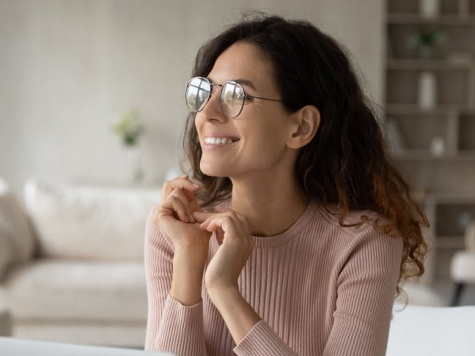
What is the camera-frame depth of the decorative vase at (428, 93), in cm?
716.0
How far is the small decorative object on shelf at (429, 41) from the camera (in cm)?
715.6
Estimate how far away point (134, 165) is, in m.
6.914
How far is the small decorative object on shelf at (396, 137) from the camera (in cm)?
730.9
